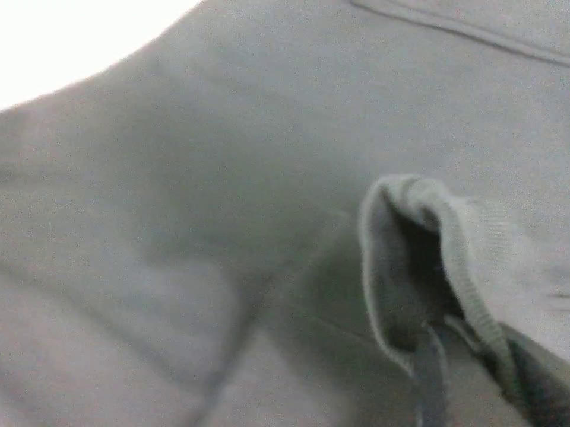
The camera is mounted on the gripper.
Between the surface at [502, 178] and the surface at [12, 391], which is further from where the shot was taken?
Answer:
The surface at [12, 391].
How distant is the surface at [148, 56] from the surface at [128, 103]?
Answer:
Approximately 3.1 cm.
In this picture, how far from the camera is the surface at [128, 103]?
Answer:
Approximately 32.9 cm.
I want to know how far the surface at [198, 105] is from the camera.
Answer:
Approximately 31.6 cm.
The surface at [143, 220] — depth?
Answer:
Approximately 31.6 cm.
How far from the camera would you say the surface at [114, 367] is?
Answer:
Approximately 30.7 cm.
How far is the surface at [148, 56] from me, looking through this camera?
Answer:
Approximately 33.0 cm.
